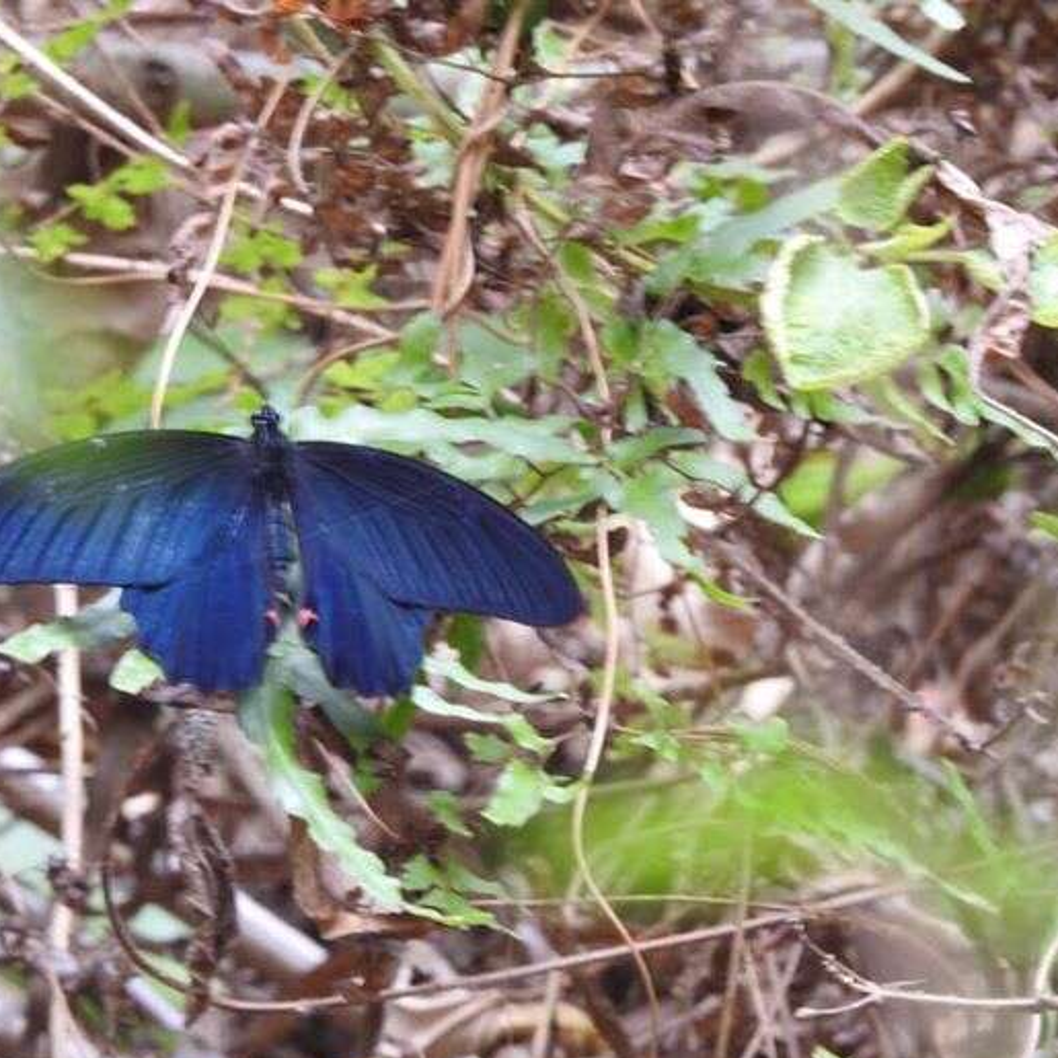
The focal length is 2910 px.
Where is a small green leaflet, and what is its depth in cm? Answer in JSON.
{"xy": [311, 791], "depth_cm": 48.5}
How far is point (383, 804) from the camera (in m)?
0.52
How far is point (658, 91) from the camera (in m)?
0.54
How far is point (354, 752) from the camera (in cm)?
51.8
